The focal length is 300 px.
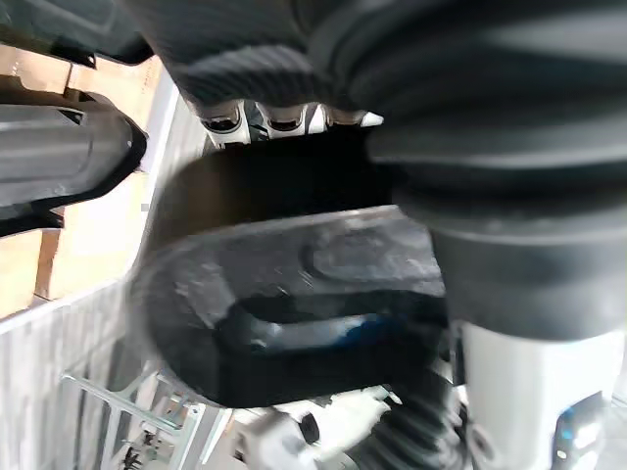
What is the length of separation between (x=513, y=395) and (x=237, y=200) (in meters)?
0.109

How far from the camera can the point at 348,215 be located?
95 millimetres

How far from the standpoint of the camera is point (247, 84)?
89mm

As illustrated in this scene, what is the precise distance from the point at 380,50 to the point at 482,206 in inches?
1.51

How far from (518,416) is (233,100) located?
143 mm

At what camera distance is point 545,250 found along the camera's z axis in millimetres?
58

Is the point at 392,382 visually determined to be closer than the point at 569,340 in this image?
No

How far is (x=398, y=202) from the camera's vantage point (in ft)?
0.266

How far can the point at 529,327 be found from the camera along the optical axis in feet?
0.229

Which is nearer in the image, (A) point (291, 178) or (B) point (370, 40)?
(B) point (370, 40)

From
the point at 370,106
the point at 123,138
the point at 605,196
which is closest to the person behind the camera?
the point at 605,196

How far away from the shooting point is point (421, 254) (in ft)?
0.574

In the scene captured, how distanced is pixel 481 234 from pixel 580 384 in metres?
0.054

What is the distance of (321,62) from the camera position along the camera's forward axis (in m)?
0.073

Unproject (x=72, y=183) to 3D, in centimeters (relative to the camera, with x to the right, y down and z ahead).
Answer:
(-30.3, -7.4, 36.1)

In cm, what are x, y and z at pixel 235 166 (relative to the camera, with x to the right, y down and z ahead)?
(-2.9, -2.6, 10.1)

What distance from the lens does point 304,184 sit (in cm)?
9.9

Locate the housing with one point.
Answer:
(293, 295)
